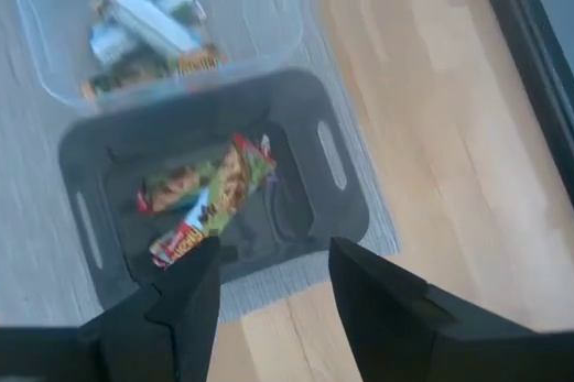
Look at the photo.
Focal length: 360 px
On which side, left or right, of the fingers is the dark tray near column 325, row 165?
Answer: right
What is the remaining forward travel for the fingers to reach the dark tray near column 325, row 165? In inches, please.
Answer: 7.4
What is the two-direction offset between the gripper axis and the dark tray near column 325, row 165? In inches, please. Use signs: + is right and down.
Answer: 2.5, 0.9
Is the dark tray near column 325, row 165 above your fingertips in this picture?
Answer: yes
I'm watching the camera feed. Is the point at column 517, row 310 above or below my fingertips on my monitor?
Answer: below
